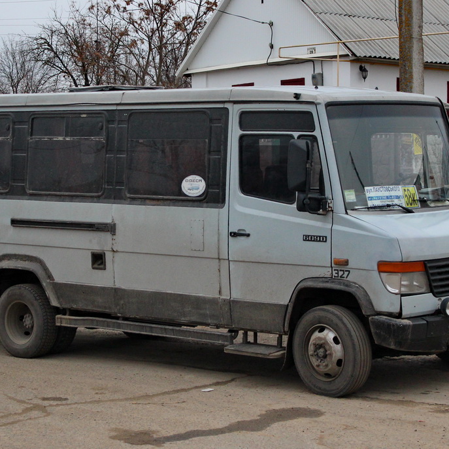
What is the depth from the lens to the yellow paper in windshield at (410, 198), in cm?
746.5
